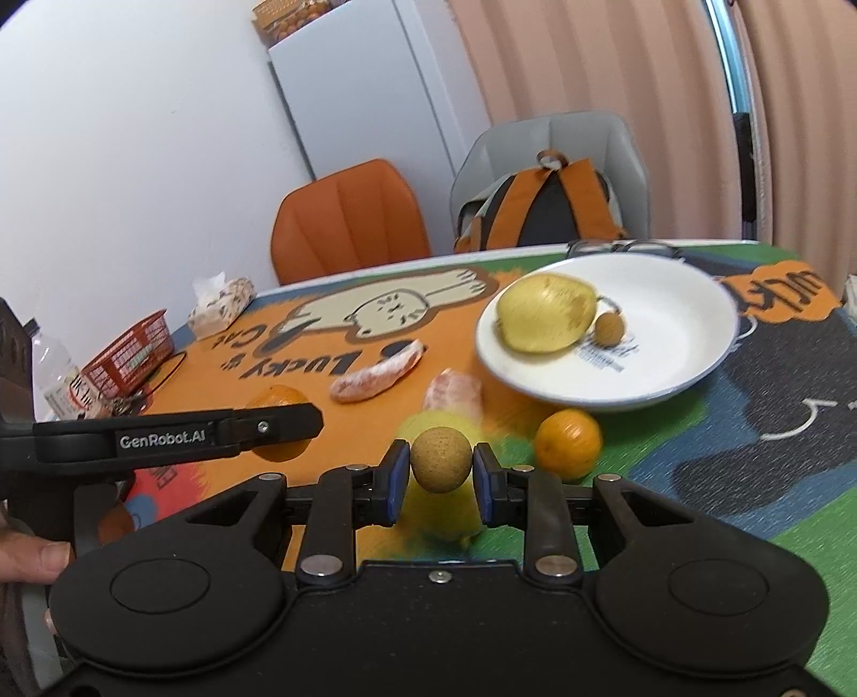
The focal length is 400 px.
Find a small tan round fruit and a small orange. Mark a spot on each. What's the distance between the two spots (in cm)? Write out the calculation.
Small tan round fruit: at (442, 453), depth ≈ 12.7 cm
Small orange: at (566, 444), depth ≈ 20.4 cm
Gap across the image ≈ 6.9 cm
Depth gap = 20.4 - 12.7 = 7.7 cm
Straight-line distance = √(gap across the image² + depth gap²) = √(6.9² + 7.7²) = 10.3 cm
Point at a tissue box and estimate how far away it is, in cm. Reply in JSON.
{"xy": [215, 318], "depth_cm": 64.1}
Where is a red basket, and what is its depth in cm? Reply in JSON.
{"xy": [123, 366], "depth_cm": 55.7}
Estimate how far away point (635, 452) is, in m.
0.219
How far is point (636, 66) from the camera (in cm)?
101.8
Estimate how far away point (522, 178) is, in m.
0.772
